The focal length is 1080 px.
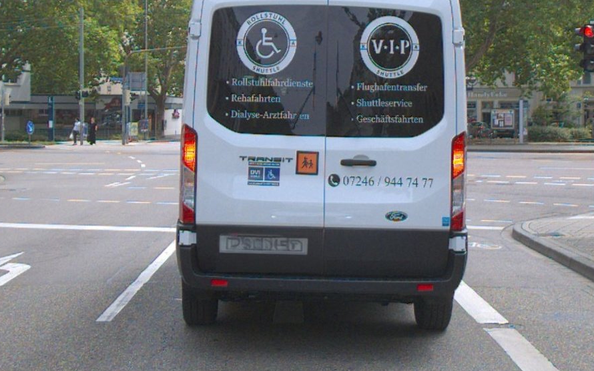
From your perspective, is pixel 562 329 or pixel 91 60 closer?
pixel 562 329

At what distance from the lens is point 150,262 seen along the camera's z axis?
464 inches

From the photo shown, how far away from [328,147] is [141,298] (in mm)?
2914

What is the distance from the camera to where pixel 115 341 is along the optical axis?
747cm

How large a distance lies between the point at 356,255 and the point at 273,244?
0.56m

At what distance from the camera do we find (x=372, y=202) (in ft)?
23.2

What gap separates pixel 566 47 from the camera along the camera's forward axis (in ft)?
238

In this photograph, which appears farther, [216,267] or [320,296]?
[320,296]

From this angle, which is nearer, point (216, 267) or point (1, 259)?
point (216, 267)

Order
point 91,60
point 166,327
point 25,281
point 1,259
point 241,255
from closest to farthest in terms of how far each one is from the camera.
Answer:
point 241,255 < point 166,327 < point 25,281 < point 1,259 < point 91,60

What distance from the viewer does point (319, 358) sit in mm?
7052

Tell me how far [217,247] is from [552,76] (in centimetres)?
6836

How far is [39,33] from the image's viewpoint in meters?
78.7

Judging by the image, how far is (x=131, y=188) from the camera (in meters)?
25.0

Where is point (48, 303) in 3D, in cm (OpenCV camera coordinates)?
(-208, 94, 912)

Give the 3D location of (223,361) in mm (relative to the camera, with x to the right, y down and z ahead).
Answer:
(-470, 1080, 7024)

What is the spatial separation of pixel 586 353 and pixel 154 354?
9.49 ft

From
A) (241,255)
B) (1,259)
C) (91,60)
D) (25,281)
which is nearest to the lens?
(241,255)

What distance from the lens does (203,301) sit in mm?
7381

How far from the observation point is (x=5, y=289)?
10085 millimetres

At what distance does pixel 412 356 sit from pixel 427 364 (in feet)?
0.35

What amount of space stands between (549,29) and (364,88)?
62.5 m

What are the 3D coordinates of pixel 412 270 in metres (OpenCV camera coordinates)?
(0.77, 0.54, 7.14)
